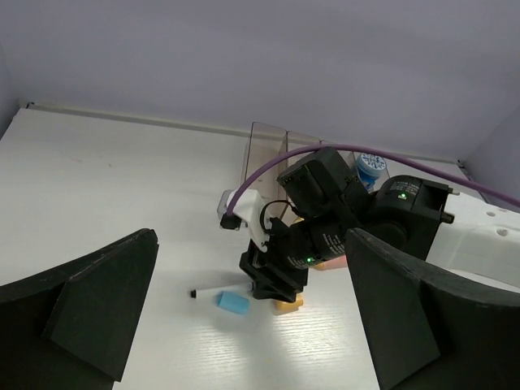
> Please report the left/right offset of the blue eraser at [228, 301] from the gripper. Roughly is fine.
left by 4 centimetres
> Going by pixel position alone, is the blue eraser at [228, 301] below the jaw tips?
yes
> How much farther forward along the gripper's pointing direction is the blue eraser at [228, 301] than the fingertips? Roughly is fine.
approx. 9 centimetres
